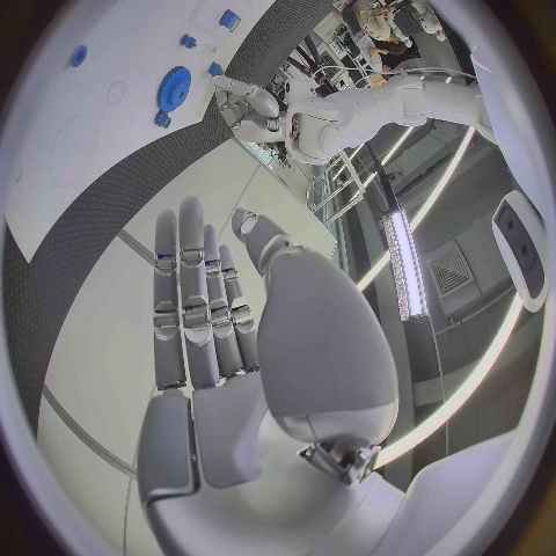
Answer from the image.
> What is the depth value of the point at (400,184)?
It's 258.4 centimetres away.
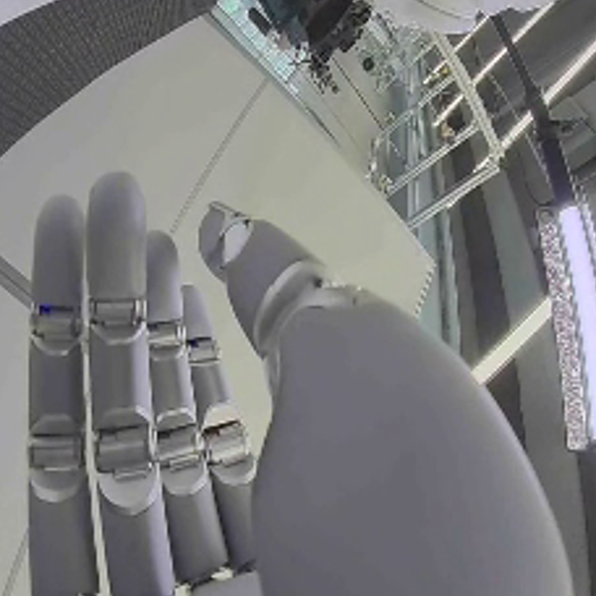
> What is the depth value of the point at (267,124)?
It's 144.3 centimetres away.
